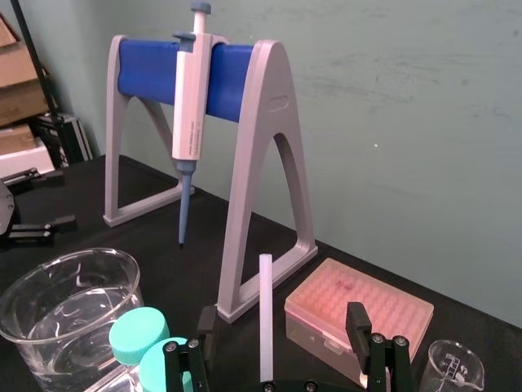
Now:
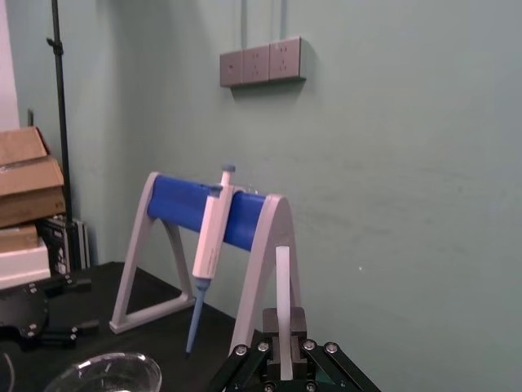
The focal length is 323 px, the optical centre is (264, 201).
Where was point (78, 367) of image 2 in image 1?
[45, 266]
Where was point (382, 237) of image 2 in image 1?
[405, 107]
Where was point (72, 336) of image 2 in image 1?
[46, 233]
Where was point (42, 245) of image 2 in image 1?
[41, 145]
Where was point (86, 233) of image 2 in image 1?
[83, 129]
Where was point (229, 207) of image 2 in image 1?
[208, 64]
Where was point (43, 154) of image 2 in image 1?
[12, 41]
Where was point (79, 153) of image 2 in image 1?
[53, 37]
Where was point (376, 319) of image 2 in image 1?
[390, 200]
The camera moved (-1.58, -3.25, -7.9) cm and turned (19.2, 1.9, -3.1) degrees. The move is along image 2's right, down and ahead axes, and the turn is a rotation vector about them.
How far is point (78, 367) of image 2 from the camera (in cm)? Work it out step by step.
In image 1: (45, 266)
Lens distortion: small
Corrected for the turn = (45, 266) rotated by (-19.2, -1.9, 3.1) degrees = (-9, 380)
Shift in x = -9 - 78 = -87 px
Pixels from centre = -9 - 264 = -273 px
Depth = (focal length * move right - pixels from centre * move ahead) / shift = (323 * (-1.58) - (-273) * (-7.9)) / (-87) = (-510.34 - 2156.7) / (-87) = -2667.04 / (-87) = 30.7 cm
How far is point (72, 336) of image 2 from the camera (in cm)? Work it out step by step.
In image 1: (46, 233)
Lens distortion: small
Corrected for the turn = (46, 233) rotated by (-19.2, -1.9, 3.1) degrees = (4, 339)
Shift in x = 4 - 72 = -68 px
Pixels from centre = 4 - 264 = -260 px
Depth = (focal length * move right - pixels from centre * move ahead) / shift = (323 * (-1.58) - (-260) * (-7.9)) / (-68) = (-510.34 - 2054) / (-68) = -2564.34 / (-68) = 37.7 cm
